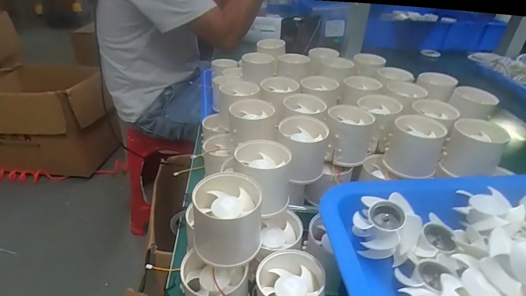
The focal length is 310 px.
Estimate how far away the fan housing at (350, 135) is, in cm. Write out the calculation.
Opposite edges: (350, 105), (350, 167)
Physical size ≈ 7.0 cm
Apparent size = 167 − 105 = 62 px
Distance = focal length × physical size ÷ apparent size = 310 × 7.0 ÷ 62 = 35.0 cm
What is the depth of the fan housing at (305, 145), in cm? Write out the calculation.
Opposite edges: (303, 115), (303, 184)
Physical size ≈ 7.2 cm
Apparent size = 184 − 115 = 69 px
Distance = focal length × physical size ÷ apparent size = 310 × 7.2 ÷ 69 = 32.3 cm
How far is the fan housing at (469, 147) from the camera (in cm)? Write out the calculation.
Opposite edges: (483, 119), (459, 176)
Physical size ≈ 6.7 cm
Apparent size = √((483 − 459)² + (176 − 119)²) = 62 px
Distance = focal length × physical size ÷ apparent size = 310 × 6.7 ÷ 62 = 33.5 cm
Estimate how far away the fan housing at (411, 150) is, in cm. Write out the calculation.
Opposite edges: (424, 116), (404, 178)
Physical size ≈ 7.2 cm
Apparent size = √((424 − 404)² + (178 − 116)²) = 65 px
Distance = focal length × physical size ÷ apparent size = 310 × 7.2 ÷ 65 = 34.3 cm
